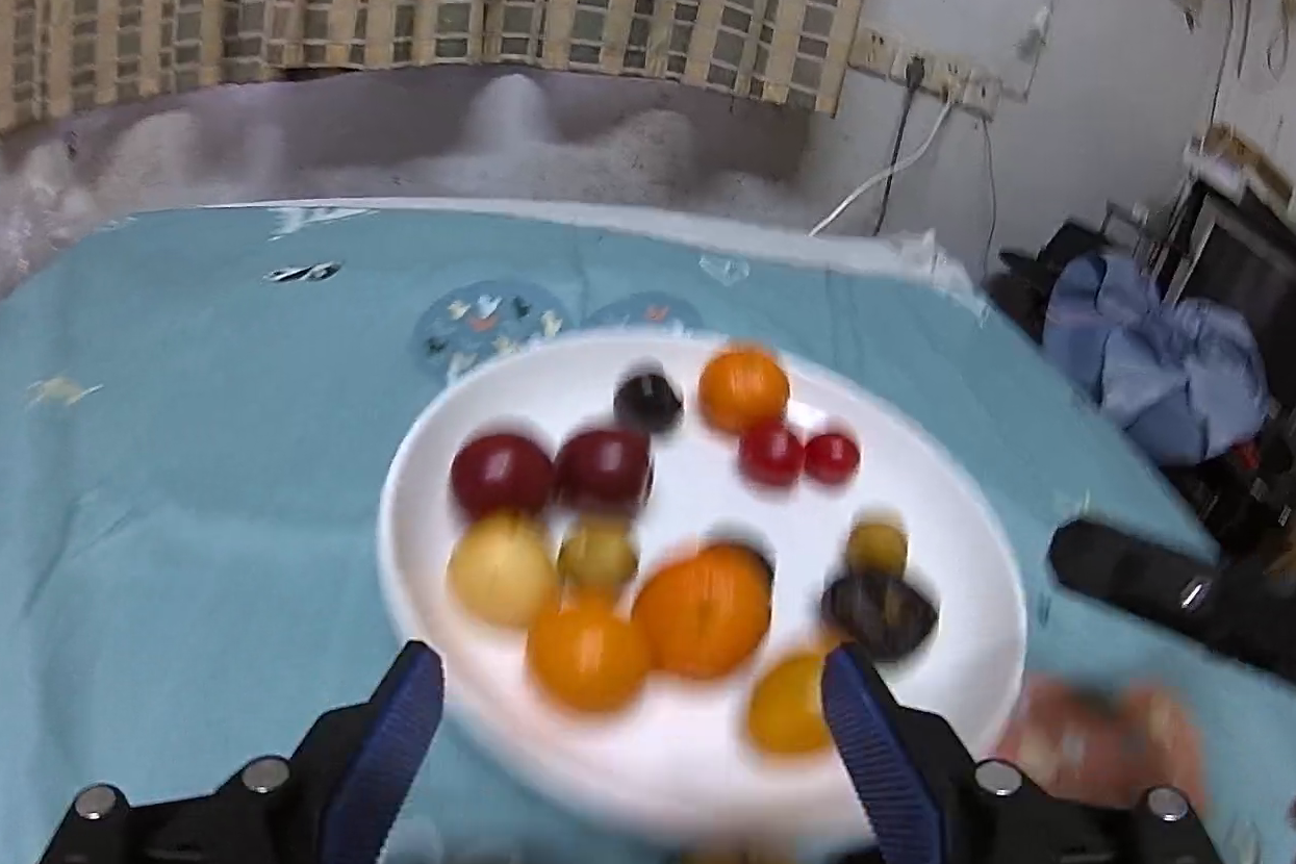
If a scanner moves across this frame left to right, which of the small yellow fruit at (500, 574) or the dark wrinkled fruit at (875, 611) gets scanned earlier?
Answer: the small yellow fruit
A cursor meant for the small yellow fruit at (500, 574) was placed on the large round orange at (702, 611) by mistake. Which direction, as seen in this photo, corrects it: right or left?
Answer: left
